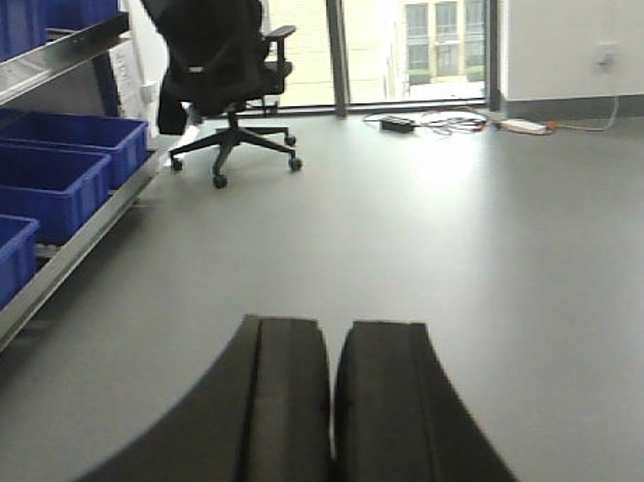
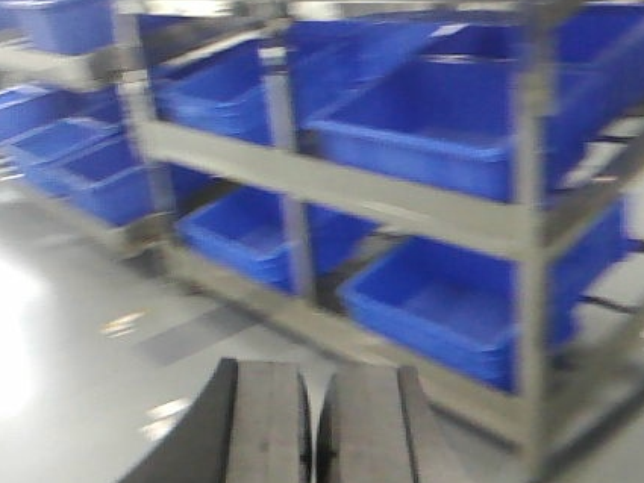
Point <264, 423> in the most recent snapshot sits 0.10 metres from the camera.
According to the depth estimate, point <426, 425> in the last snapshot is 0.10 metres from the camera.
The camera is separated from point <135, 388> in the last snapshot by 1.87 metres.
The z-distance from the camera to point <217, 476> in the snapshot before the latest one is 0.08 metres.
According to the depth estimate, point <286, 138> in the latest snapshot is 1.80 metres from the camera.
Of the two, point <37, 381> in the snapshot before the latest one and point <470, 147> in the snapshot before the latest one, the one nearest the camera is point <37, 381> in the snapshot before the latest one.
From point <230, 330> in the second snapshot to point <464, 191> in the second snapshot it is 0.93 metres.
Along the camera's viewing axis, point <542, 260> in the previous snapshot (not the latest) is 2.14 metres out.
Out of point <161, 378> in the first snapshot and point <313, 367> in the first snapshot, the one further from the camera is point <161, 378> in the first snapshot.
